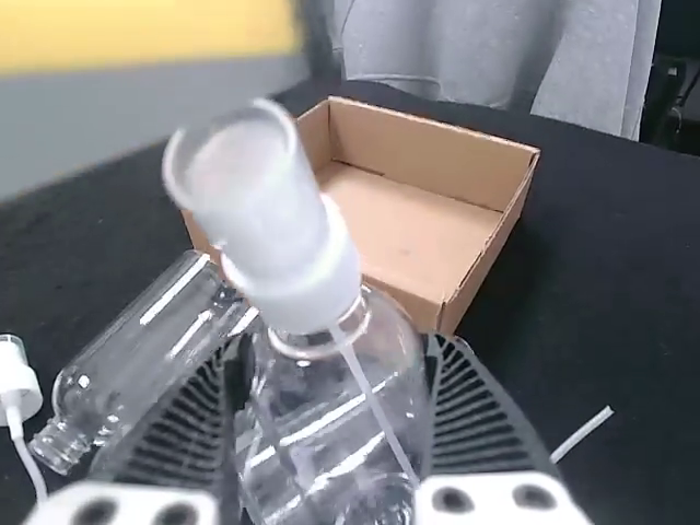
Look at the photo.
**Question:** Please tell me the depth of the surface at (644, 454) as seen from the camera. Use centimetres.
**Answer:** Roughly 20.9 centimetres

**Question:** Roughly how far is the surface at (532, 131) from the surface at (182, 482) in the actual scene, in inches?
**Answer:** Roughly 15.4 inches

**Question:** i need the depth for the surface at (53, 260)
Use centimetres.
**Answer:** Roughly 31.3 centimetres

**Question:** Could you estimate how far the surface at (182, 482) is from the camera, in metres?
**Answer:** Roughly 0.085 metres

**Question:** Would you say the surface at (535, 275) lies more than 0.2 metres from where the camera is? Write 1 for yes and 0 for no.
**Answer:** 1

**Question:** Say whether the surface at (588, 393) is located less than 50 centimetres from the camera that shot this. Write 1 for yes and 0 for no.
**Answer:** 1

